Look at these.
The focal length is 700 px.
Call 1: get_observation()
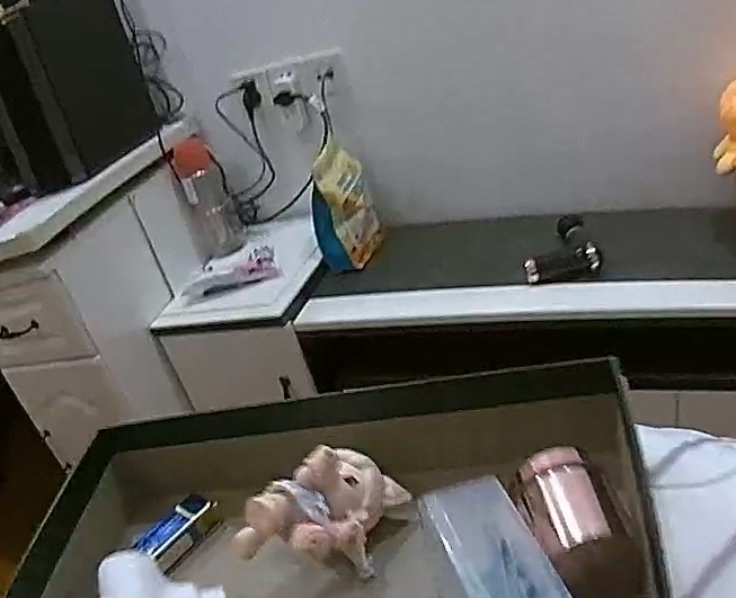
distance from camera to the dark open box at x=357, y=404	33.2 centimeters
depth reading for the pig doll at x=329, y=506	30.4 centimeters
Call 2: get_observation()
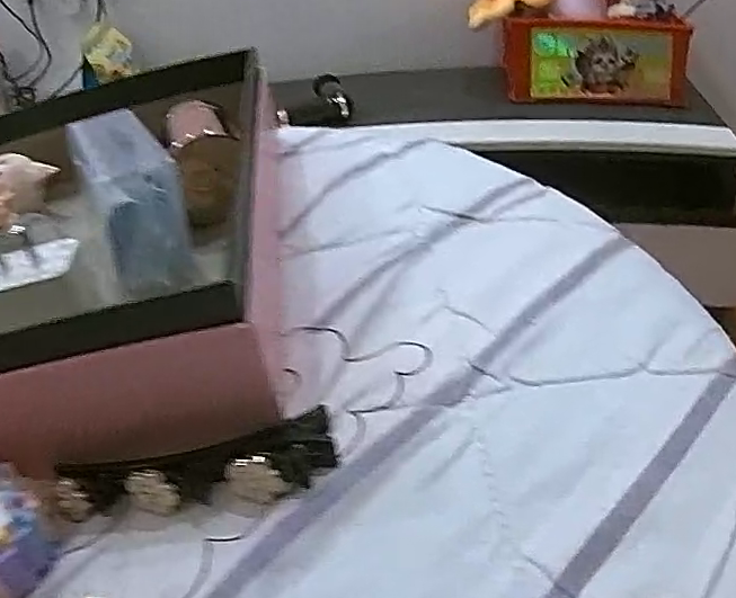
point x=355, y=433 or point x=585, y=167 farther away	Point x=585, y=167
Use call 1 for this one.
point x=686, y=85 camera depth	112.5 centimeters
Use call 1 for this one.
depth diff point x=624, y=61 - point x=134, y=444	78.4 centimeters
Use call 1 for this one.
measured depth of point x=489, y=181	135.1 centimeters
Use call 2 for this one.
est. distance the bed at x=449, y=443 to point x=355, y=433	2.8 centimeters
